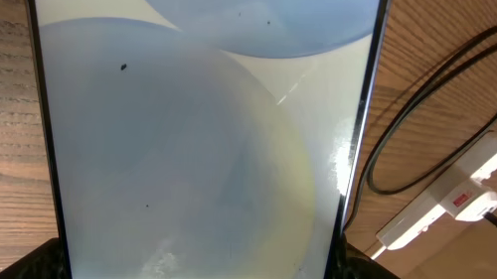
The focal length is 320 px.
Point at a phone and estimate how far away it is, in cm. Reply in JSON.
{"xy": [205, 59], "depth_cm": 6.9}
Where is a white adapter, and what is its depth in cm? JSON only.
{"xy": [456, 195], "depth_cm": 39.4}
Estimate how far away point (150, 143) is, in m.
0.075
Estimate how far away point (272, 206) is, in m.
0.082
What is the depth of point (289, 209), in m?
0.083
